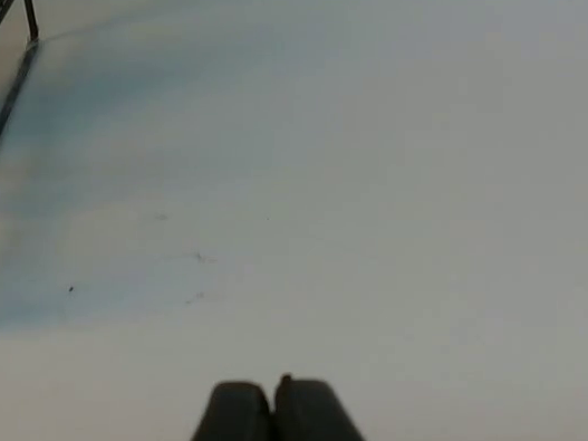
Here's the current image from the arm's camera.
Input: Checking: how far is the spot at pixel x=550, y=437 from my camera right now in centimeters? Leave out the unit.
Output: 30.8
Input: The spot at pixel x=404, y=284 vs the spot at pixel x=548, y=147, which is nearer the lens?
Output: spot at pixel x=404, y=284
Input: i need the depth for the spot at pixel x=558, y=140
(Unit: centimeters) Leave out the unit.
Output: 42.2
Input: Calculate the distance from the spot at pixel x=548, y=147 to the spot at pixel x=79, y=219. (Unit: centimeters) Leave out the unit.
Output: 19.0
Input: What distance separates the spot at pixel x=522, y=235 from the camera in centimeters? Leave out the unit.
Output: 37.6
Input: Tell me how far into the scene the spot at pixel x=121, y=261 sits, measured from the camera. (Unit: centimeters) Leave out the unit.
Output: 35.3
